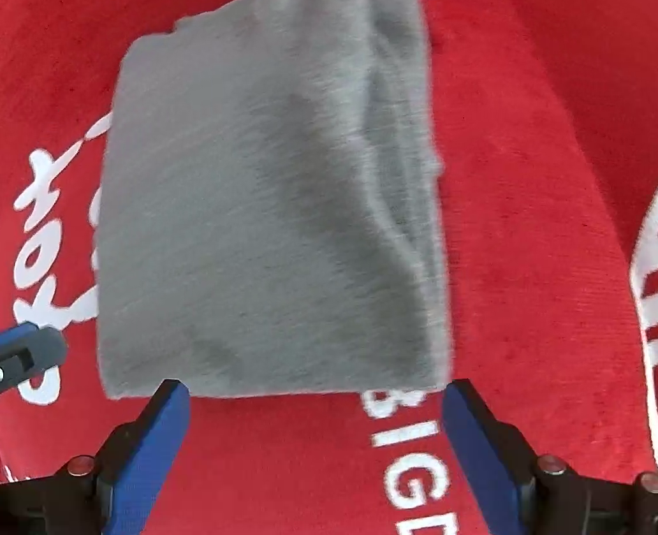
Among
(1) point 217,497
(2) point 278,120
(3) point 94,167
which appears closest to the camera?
(2) point 278,120

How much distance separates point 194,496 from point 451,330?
0.208 meters

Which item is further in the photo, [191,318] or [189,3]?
[189,3]

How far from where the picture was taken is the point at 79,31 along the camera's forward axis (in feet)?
0.872

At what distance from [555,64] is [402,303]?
202 millimetres

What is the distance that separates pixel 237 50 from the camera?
213 millimetres

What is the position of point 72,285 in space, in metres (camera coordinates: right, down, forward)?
(-0.239, 0.015, 0.310)

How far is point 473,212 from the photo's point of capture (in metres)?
0.192

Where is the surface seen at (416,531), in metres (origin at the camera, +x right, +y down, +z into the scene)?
(0.051, 0.149, 0.182)

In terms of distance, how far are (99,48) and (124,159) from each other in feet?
0.590

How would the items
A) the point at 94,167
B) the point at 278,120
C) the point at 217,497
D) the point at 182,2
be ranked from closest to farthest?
the point at 278,120, the point at 217,497, the point at 182,2, the point at 94,167

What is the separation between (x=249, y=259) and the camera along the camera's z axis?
176mm

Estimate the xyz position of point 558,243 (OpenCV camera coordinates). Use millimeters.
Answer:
(120, -14, 180)

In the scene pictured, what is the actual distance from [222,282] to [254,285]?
18 millimetres

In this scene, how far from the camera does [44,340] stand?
144 millimetres

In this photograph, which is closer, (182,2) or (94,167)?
(182,2)

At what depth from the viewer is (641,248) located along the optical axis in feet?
0.584

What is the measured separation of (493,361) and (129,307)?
19.7 centimetres

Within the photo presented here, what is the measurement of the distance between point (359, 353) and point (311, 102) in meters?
0.111

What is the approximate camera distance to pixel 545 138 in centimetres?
19.6

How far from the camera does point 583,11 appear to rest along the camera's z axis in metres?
0.188

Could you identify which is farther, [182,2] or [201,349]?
[182,2]

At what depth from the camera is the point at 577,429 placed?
0.162 metres
